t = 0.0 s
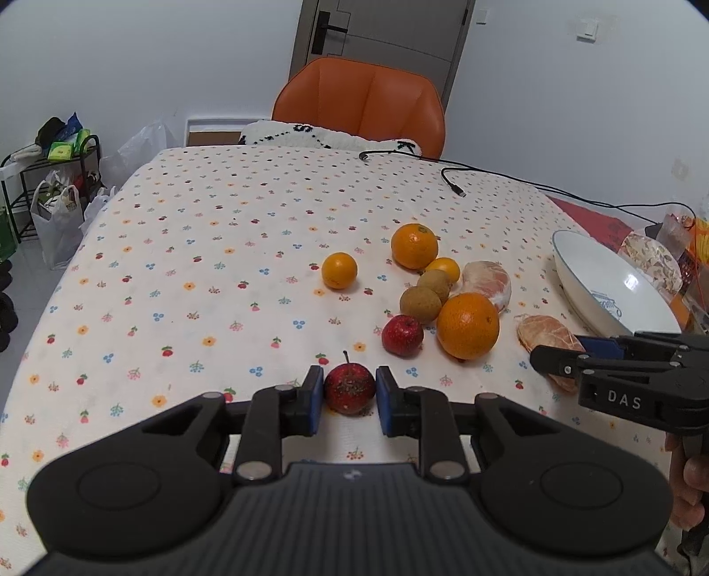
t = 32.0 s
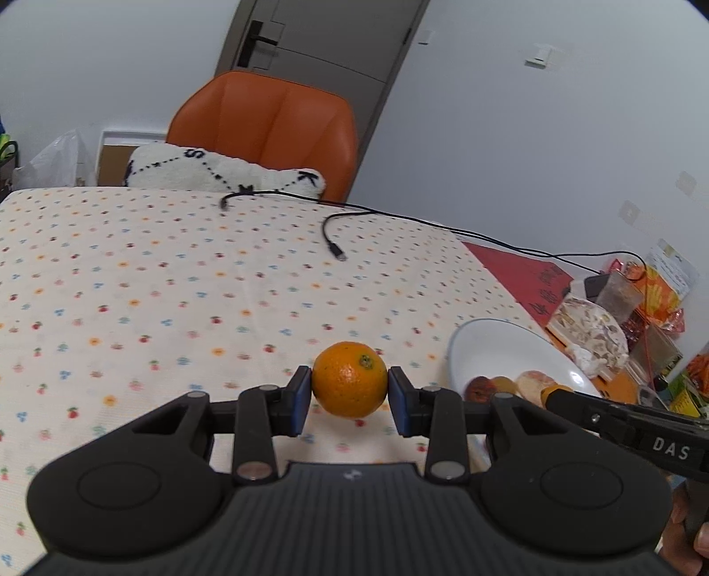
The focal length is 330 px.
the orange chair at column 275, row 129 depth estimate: 751 millimetres
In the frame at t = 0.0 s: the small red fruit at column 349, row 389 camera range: 144 millimetres
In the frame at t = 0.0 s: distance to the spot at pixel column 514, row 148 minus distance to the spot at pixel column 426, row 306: 987 millimetres
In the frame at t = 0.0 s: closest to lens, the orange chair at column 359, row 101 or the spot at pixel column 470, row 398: the spot at pixel column 470, row 398
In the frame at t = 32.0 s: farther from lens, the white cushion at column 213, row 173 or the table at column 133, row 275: the white cushion
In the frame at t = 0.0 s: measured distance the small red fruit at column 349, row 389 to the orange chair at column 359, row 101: 917 millimetres
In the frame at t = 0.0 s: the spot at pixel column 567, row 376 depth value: 173 millimetres
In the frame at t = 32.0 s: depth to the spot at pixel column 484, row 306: 398 millimetres
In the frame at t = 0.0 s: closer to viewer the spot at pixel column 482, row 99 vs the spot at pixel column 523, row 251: the spot at pixel column 523, row 251
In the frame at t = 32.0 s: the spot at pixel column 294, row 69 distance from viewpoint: 1276 millimetres
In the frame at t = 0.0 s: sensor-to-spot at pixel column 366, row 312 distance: 221 millimetres
